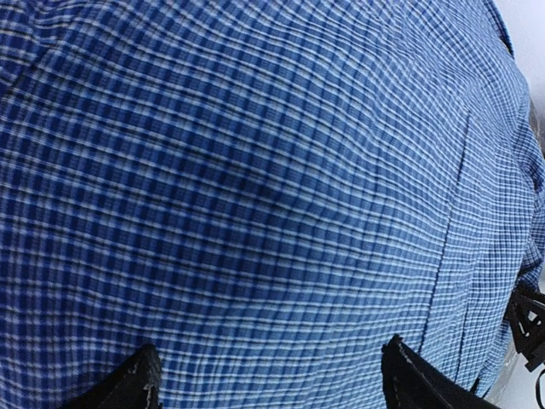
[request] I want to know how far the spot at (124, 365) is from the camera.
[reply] approximately 2.9 inches
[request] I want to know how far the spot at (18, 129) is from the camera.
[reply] approximately 2.9 inches
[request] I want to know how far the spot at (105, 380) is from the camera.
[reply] approximately 2.5 inches
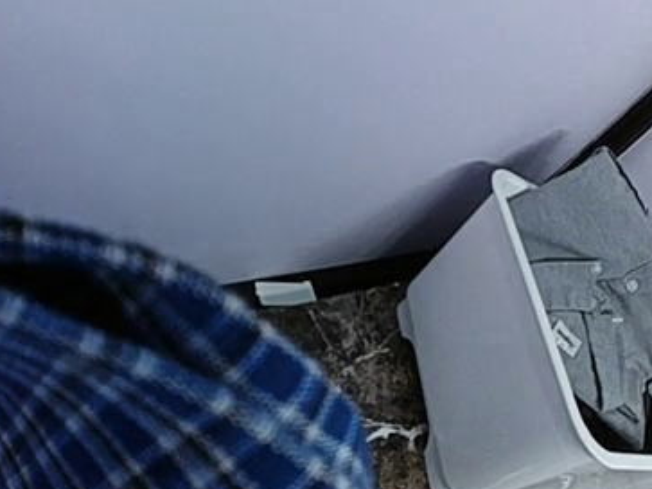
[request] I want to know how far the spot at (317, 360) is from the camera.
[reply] approximately 20.1 inches
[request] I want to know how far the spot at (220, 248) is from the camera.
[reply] approximately 18.2 inches
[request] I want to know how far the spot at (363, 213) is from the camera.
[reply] approximately 21.0 inches
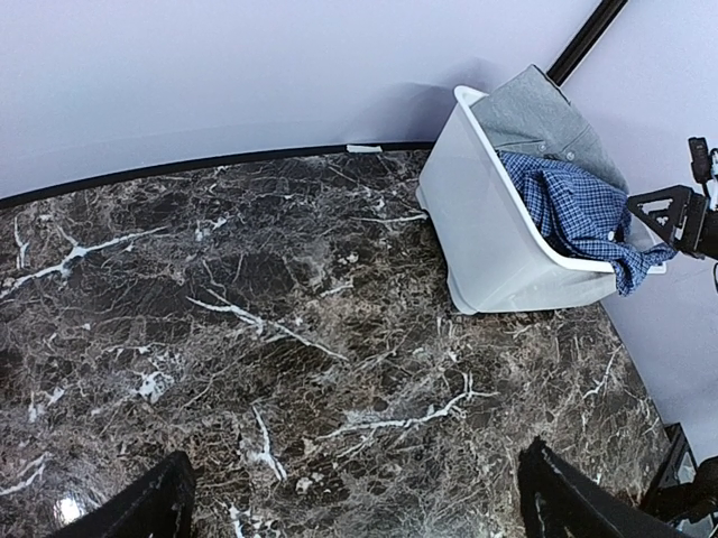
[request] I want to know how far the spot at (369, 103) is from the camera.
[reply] approximately 20.9 inches
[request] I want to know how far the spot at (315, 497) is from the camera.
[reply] approximately 11.7 inches
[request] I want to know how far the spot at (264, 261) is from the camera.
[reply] approximately 16.0 inches
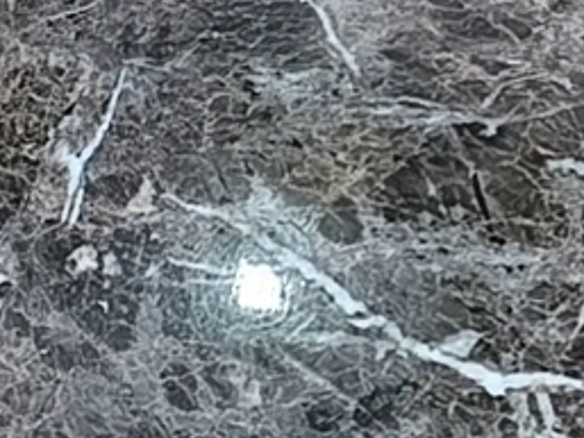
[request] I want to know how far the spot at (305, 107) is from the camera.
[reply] approximately 11.3 inches
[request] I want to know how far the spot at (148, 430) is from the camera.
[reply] approximately 11.0 inches
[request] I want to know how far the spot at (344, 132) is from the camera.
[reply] approximately 10.9 inches
